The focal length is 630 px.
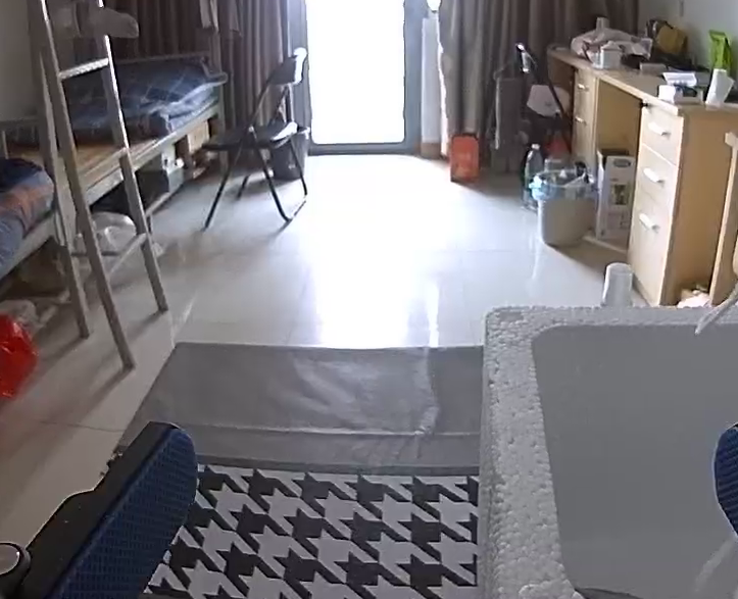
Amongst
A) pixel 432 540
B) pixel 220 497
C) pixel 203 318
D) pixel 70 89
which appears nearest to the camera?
pixel 432 540

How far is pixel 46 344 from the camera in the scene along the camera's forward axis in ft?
6.418

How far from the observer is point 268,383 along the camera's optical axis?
0.509 meters

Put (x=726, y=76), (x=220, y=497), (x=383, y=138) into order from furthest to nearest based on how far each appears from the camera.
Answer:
1. (x=383, y=138)
2. (x=726, y=76)
3. (x=220, y=497)

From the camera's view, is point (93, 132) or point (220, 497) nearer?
point (220, 497)

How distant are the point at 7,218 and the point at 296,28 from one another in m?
2.542

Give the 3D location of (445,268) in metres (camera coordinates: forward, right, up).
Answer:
(2.449, 0.299, 0.119)

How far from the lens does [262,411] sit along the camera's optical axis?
1.569 feet

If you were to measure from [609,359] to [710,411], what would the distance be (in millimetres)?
60

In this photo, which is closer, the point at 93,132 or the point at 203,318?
the point at 203,318

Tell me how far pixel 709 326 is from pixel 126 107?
10.291 feet

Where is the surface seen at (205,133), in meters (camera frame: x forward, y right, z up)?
(3.332, -0.924, 0.900)

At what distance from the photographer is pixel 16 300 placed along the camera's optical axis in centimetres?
198.8

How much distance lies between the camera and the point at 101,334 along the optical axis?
80.02 inches

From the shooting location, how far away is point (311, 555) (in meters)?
0.350

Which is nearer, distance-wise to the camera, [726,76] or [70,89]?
[726,76]

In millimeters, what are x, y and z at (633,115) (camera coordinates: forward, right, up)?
(2407, 1109, 771)

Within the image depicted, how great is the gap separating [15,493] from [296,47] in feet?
9.930

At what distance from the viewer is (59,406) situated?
5.455 feet

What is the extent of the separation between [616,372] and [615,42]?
2903mm

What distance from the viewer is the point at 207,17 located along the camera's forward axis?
3069 millimetres

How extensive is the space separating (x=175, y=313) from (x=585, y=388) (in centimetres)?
210.0

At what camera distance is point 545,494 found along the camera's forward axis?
172 mm
